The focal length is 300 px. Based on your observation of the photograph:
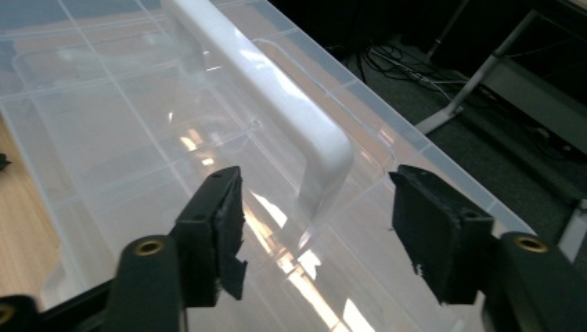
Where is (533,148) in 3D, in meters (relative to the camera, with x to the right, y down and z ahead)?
(1.302, -0.094, 1.615)

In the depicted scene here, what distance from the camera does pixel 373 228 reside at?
0.339m

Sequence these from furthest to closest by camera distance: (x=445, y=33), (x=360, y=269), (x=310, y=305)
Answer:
(x=445, y=33)
(x=360, y=269)
(x=310, y=305)

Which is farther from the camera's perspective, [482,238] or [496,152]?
[496,152]

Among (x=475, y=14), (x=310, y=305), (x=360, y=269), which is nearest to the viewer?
(x=310, y=305)

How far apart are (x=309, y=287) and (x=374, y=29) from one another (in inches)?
68.38

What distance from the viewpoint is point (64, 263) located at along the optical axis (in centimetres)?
25.2

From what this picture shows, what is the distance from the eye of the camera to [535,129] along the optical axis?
5.558 ft

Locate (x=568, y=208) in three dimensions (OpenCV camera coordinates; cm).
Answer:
(128.7, 19.7, 139.7)

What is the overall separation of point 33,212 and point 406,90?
1.706m

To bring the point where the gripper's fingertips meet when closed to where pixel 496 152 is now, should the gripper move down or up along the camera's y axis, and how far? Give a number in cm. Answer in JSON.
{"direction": "up", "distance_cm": 7.4}

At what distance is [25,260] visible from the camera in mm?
248

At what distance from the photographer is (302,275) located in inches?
11.38

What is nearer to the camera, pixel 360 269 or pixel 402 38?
pixel 360 269

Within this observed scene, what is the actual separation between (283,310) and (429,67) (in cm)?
196.2

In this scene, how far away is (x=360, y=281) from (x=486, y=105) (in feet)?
6.164

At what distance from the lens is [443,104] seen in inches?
65.57

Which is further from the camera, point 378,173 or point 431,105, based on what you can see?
point 431,105

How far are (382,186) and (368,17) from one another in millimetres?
1452

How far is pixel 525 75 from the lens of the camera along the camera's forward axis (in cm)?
130.8

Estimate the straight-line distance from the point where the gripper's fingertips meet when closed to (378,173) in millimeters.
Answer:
294

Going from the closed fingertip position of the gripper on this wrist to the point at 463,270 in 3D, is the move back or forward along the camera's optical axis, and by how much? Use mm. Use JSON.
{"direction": "back", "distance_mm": 40}

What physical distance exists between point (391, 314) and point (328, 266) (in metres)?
0.074

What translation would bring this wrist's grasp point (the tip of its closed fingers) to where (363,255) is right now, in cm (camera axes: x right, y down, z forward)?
(6.6, 8.8, 20.5)

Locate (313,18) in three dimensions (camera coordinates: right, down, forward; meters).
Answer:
(0.103, -0.737, 1.499)

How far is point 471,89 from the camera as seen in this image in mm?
1435

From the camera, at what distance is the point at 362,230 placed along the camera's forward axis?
1.095 ft
